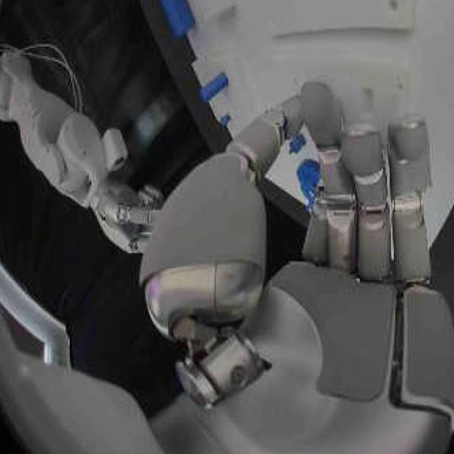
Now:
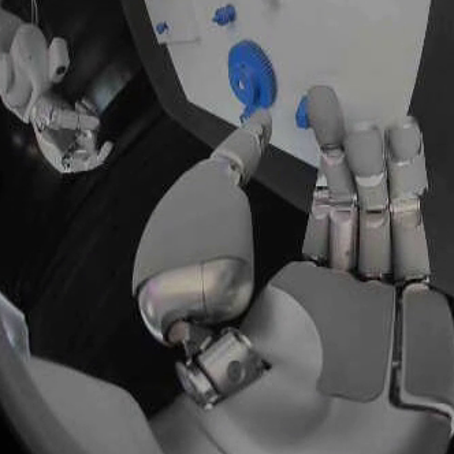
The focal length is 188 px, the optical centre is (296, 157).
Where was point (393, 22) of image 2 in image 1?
[435, 192]
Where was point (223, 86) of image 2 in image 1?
[287, 174]
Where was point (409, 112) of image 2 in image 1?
[440, 231]
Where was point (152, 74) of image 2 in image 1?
[202, 126]
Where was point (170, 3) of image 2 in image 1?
[233, 105]
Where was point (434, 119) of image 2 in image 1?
out of view
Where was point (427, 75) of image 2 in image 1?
out of view
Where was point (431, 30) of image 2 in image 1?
out of view
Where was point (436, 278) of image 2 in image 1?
out of view
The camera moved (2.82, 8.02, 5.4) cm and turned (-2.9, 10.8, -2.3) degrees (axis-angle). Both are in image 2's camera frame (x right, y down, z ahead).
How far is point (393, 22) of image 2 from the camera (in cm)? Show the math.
In image 1: (435, 192)
Lens distortion: too large to triangulate
Depth ≈ 8.8 cm
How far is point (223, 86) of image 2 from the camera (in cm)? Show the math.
In image 1: (287, 174)
Lens distortion: too large to triangulate
Depth ≈ 23.5 cm
